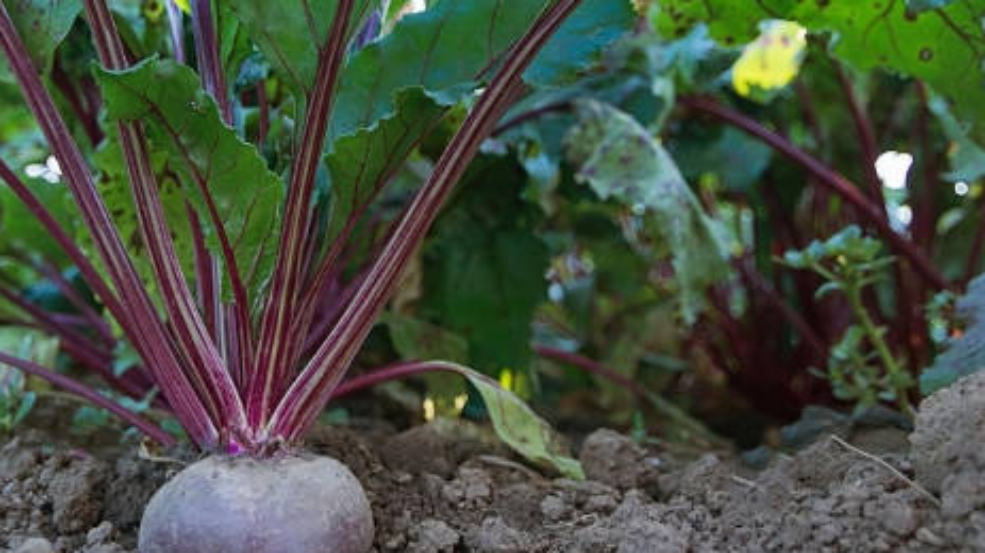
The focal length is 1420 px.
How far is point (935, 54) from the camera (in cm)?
54.6
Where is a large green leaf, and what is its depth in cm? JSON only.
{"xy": [845, 1], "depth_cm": 54.4}
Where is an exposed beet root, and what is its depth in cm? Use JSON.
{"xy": [260, 513], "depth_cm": 41.2}
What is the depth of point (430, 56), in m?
0.49
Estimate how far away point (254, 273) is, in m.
0.46
